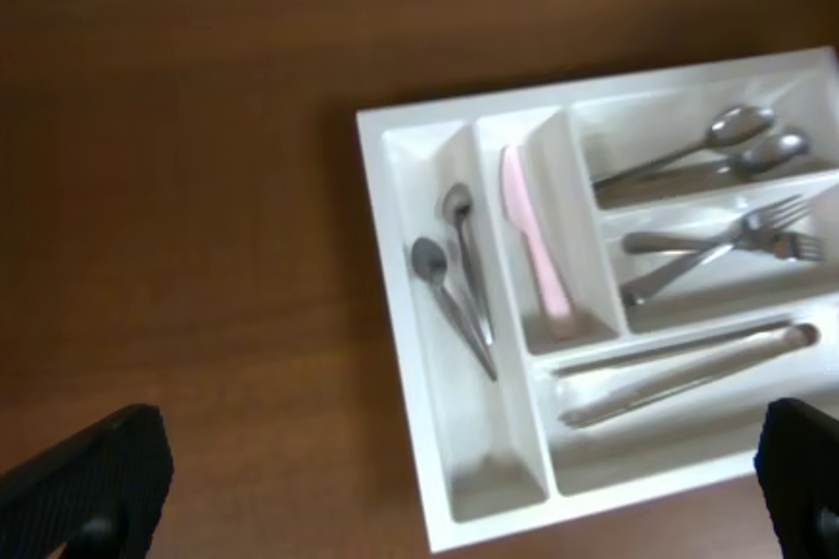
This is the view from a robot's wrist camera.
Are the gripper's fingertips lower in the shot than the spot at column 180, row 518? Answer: No.
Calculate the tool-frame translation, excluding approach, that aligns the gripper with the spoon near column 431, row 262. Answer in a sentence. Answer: Move the gripper 3.1 cm to the left and 19.2 cm down.
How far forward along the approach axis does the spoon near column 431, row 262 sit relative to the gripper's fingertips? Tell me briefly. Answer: Around 37.8 cm to go.
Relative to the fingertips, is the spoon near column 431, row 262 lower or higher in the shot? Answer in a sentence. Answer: In the shot, the spoon near column 431, row 262 appears higher than the fingertips.
